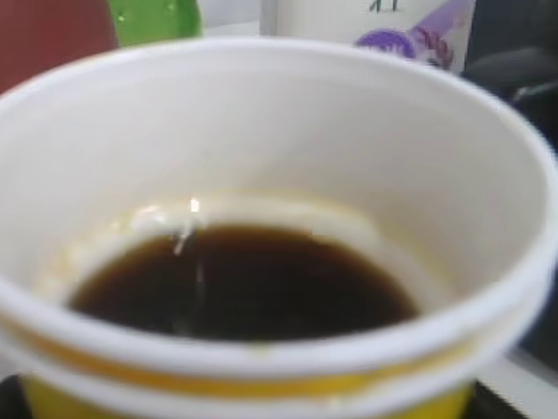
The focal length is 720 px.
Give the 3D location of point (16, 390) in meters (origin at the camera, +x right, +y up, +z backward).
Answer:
(-0.039, -0.027, -0.105)

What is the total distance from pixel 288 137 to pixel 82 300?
4.1cm

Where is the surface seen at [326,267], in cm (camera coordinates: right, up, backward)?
(0.7, -0.9, -11.3)

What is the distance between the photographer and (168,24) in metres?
0.27

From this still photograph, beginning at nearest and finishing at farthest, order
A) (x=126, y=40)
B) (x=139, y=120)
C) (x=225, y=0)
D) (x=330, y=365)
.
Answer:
(x=330, y=365) → (x=139, y=120) → (x=126, y=40) → (x=225, y=0)

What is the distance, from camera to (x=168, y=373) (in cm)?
6.1

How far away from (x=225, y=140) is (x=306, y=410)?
0.06 metres

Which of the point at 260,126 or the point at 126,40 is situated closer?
the point at 260,126

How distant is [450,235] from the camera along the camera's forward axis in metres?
0.10

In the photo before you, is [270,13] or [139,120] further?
[270,13]

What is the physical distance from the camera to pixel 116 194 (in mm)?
110

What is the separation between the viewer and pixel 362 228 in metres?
0.11

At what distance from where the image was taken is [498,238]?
90 millimetres

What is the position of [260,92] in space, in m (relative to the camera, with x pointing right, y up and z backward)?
(-0.003, 0.018, -0.113)

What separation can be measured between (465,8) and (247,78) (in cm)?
10.8

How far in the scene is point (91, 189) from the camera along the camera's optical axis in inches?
4.19

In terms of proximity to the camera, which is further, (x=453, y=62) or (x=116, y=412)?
(x=453, y=62)

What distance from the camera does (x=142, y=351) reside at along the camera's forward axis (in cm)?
6.1

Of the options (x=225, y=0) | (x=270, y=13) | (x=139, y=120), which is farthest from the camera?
(x=225, y=0)

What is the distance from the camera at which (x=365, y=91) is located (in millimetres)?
109

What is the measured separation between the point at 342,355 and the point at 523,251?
2.9 centimetres
